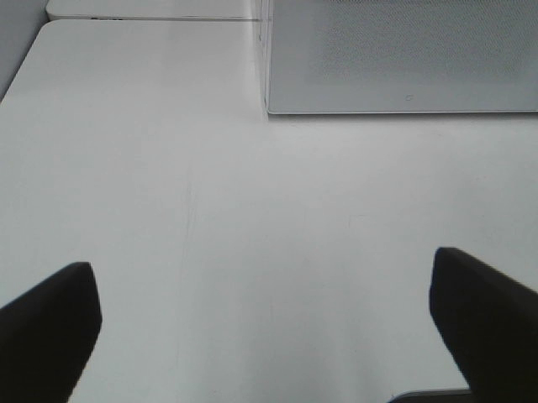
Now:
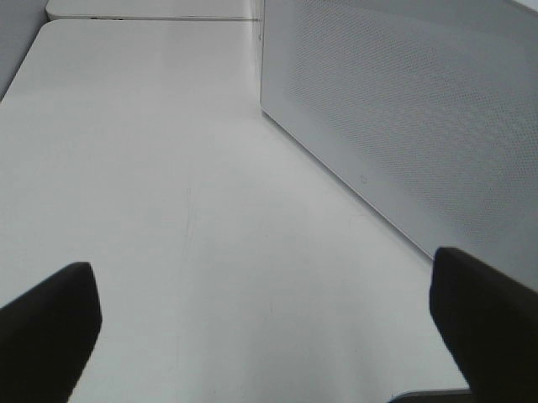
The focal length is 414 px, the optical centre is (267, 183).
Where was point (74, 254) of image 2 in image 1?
[74, 255]
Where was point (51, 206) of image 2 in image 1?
[52, 207]
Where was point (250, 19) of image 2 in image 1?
[249, 19]
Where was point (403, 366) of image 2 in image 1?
[404, 366]
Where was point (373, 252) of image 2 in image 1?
[373, 252]
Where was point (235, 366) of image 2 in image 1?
[236, 366]
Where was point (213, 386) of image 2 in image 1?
[214, 386]
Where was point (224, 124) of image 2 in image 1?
[225, 124]
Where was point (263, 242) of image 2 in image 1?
[263, 242]
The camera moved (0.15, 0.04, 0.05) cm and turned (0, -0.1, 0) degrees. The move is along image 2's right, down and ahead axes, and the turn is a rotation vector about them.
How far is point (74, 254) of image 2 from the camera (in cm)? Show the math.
Same point in image 1: (74, 255)
Lens distortion: small
Without the rotation = (74, 255) rotated by (0, 0.1, 0) degrees = (75, 255)
Parallax in x = 75 - 74 = 1 px, too small to triangulate
Estimated depth: about 40.2 cm
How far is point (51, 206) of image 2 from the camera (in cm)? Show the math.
Same point in image 1: (52, 207)
Lens distortion: small
Without the rotation = (52, 207) rotated by (0, 0.1, 0) degrees = (53, 207)
Parallax in x = 53 - 51 = 2 px, too small to triangulate
Estimated depth: about 43.8 cm
